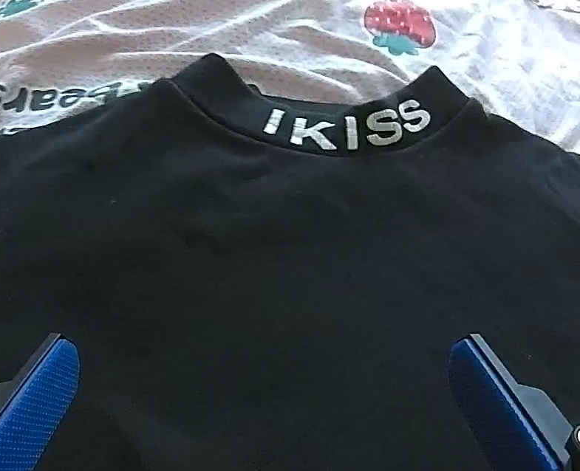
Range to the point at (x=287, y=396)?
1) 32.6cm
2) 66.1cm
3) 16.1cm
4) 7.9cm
3
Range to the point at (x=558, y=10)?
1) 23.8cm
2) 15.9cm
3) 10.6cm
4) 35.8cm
4
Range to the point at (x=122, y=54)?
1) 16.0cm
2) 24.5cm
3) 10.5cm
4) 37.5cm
2
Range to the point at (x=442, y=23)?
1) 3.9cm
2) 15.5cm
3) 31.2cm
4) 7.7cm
3
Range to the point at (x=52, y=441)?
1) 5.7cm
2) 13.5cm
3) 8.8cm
2
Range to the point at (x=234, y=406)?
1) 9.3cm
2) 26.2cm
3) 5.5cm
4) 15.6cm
4
